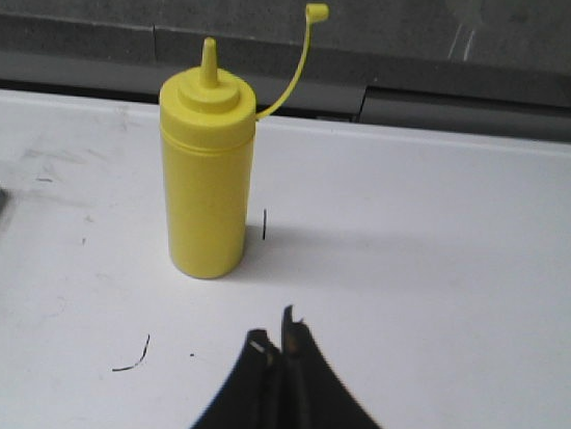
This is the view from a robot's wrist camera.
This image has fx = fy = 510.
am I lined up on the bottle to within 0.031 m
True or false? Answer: false
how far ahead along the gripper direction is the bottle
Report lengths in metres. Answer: 0.208
